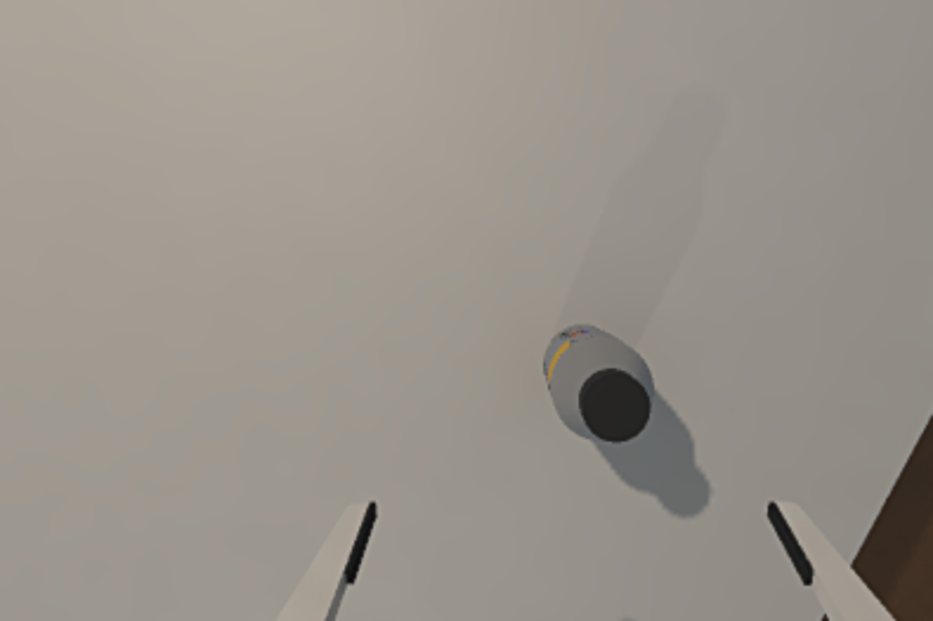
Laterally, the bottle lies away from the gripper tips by 0.9 in to the right.
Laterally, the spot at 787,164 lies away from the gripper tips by 6.1 in to the right.
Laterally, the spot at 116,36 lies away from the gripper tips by 10.9 in to the left.
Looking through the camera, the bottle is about 10.1 in away.
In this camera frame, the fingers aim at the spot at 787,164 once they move up.
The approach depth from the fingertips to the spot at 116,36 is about 10.7 in.
